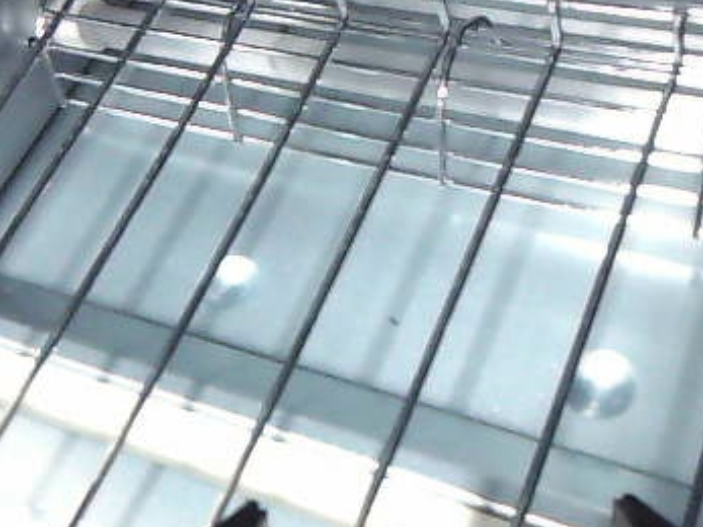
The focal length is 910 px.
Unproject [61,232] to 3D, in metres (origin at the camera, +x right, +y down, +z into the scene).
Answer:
(-0.083, -0.009, 0.274)

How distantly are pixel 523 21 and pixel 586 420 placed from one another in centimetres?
10.4

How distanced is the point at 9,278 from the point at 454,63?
0.450 ft

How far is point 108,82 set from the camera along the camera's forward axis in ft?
0.931

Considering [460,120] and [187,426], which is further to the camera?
[460,120]

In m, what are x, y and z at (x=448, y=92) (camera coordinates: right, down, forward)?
(0.027, -0.047, 0.253)

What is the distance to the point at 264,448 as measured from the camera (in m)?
0.195

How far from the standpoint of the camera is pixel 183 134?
0.933 ft

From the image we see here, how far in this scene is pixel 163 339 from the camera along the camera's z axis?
238 millimetres

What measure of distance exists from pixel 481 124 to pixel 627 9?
4.7 cm

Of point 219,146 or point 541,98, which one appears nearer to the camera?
point 541,98

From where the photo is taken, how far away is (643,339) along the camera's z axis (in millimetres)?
208

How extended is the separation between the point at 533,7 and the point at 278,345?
0.106m

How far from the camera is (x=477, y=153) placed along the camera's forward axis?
0.250 metres

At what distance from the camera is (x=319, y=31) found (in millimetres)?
269

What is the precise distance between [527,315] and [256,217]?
83 mm

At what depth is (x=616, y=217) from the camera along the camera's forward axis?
0.748ft

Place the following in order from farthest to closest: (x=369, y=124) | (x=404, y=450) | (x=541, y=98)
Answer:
(x=369, y=124) → (x=541, y=98) → (x=404, y=450)

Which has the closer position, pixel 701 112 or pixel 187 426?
pixel 187 426

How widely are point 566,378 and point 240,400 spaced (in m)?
0.073

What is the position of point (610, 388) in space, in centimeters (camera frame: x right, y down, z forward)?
(5.9, 2.9, 20.4)

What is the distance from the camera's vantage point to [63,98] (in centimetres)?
29.0

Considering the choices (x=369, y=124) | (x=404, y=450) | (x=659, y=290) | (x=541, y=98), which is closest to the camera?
(x=404, y=450)
